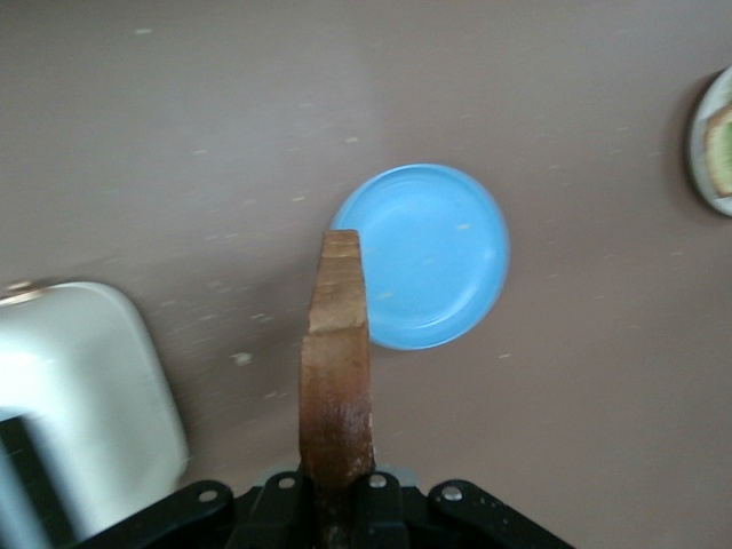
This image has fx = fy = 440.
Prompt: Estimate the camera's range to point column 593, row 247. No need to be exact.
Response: 55cm

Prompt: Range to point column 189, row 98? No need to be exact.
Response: 41cm

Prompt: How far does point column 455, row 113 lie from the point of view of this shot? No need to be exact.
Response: 48cm

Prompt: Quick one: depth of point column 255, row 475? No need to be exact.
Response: 49cm

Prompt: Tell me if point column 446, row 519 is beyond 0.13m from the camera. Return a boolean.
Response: false

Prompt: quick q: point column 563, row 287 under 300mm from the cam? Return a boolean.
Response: false

